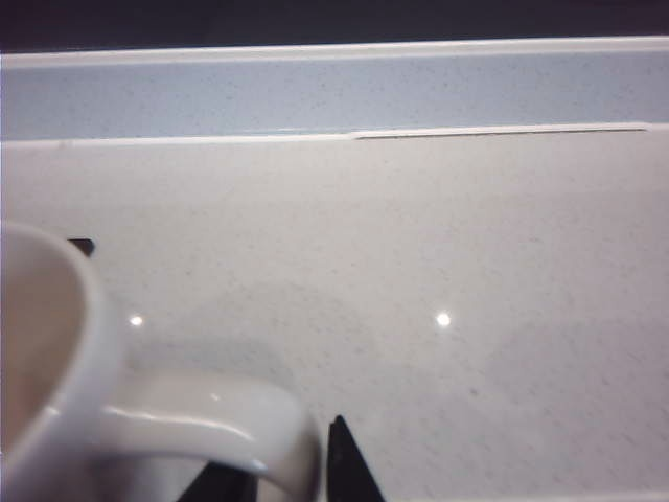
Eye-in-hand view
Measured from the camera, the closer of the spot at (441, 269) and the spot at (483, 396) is the spot at (483, 396).
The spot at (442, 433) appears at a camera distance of 16.1 centimeters.
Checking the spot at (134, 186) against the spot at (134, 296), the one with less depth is the spot at (134, 296).
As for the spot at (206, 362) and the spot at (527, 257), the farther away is the spot at (527, 257).
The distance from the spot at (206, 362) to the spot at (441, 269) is 11.1 centimeters.
